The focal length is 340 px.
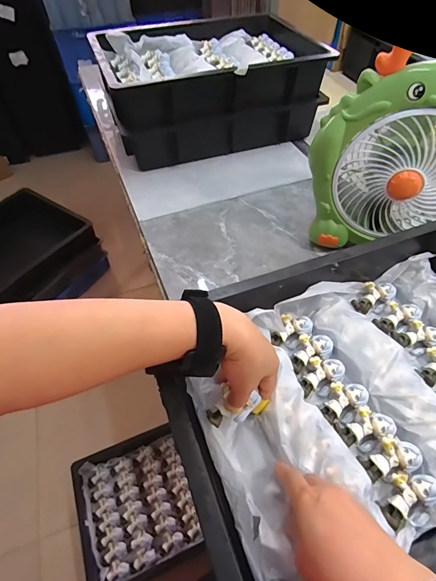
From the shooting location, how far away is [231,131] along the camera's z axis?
0.675 meters

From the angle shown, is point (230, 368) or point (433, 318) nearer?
point (230, 368)

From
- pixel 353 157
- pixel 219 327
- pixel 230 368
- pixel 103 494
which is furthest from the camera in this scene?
pixel 103 494

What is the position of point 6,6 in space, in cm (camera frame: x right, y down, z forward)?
(-114.1, -153.1, 181.1)

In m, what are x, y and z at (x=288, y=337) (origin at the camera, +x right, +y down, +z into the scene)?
(0.092, 0.061, 0.438)

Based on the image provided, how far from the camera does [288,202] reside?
629mm

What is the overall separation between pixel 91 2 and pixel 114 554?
211.1 centimetres

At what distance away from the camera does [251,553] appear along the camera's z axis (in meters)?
0.280

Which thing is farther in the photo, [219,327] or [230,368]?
[230,368]

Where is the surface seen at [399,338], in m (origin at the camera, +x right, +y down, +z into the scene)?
(0.234, 0.062, 0.433)

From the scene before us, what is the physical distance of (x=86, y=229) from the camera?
1.414 metres

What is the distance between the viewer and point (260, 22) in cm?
77.5

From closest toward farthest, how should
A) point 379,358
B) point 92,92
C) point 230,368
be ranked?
point 230,368 → point 379,358 → point 92,92

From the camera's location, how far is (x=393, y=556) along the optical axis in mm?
199

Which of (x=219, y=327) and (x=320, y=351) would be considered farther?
(x=320, y=351)

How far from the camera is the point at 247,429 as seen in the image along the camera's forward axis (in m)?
0.371

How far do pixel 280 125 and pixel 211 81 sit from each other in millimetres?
201

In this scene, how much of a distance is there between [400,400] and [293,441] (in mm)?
134

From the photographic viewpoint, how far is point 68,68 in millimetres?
1826

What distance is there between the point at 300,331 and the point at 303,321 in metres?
0.013

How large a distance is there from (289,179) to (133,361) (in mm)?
544

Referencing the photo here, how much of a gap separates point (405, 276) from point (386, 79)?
256 mm

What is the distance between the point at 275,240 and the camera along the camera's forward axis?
1.857 ft
